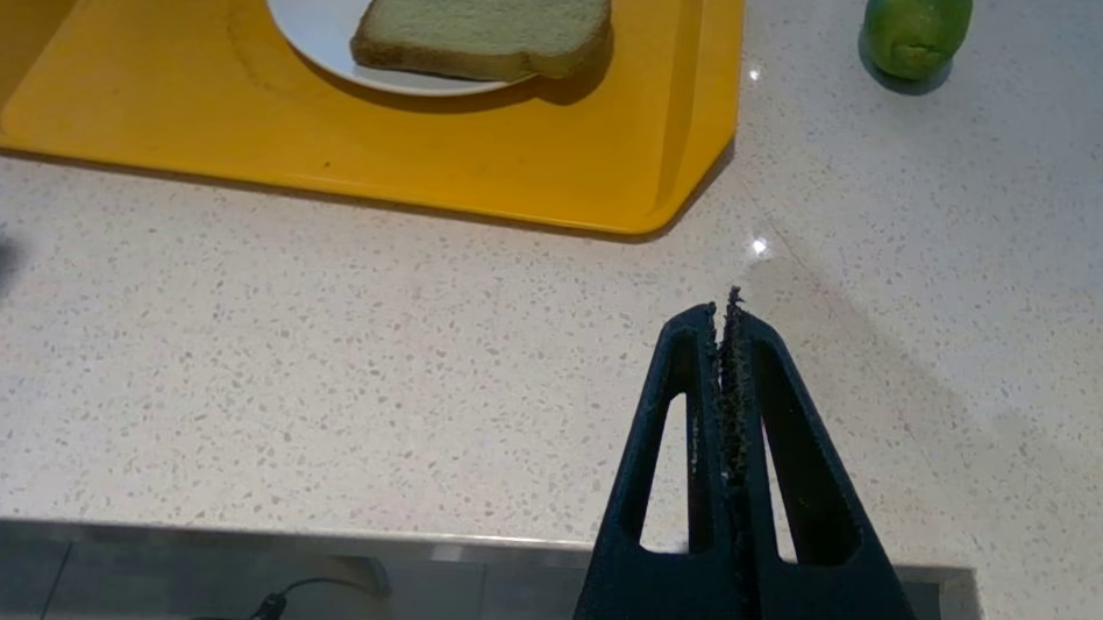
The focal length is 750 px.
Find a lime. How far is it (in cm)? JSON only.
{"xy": [917, 14], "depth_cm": 43.7}
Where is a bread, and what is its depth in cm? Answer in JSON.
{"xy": [483, 14], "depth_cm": 42.4}
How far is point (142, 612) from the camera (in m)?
1.073
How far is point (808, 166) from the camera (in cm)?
44.1
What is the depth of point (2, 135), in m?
0.382
